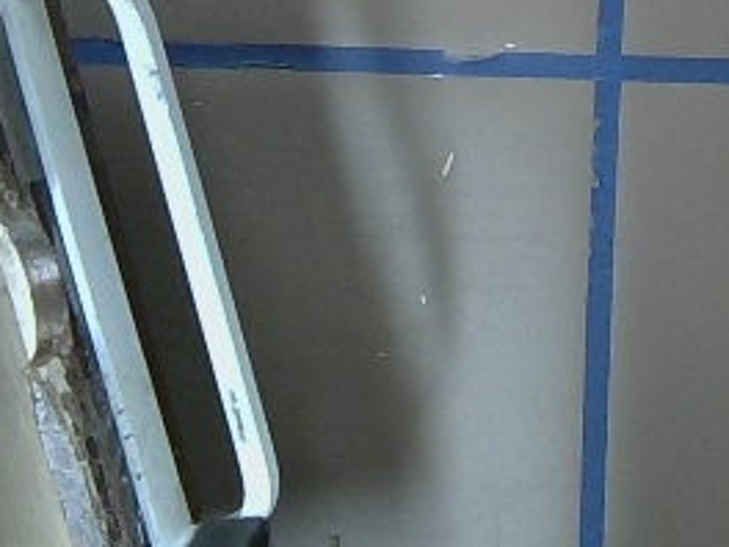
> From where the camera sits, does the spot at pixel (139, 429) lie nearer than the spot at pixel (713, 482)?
yes
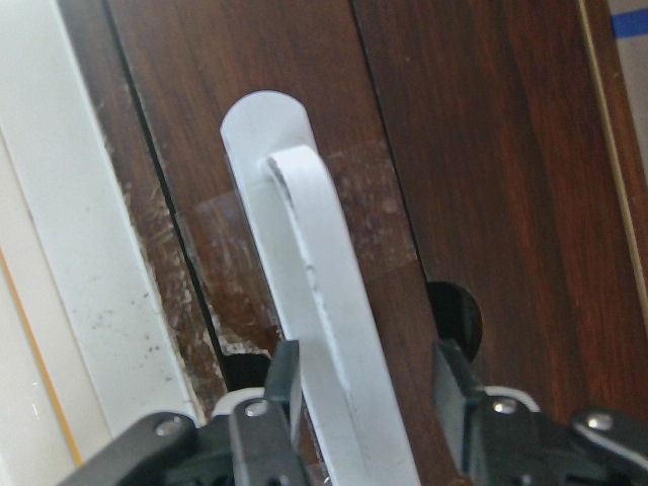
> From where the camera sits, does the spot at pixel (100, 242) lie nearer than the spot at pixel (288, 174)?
no
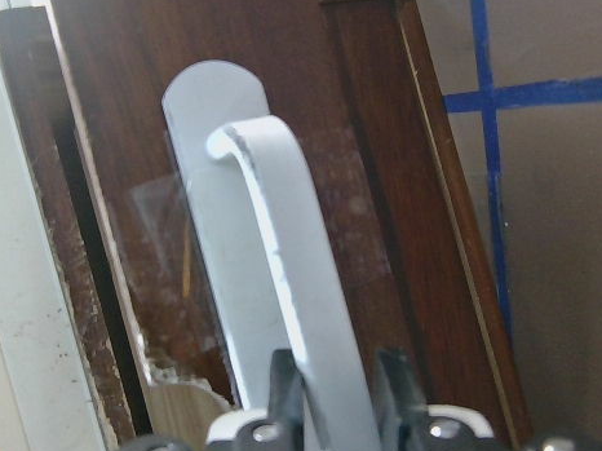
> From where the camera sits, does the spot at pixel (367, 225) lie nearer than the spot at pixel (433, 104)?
yes
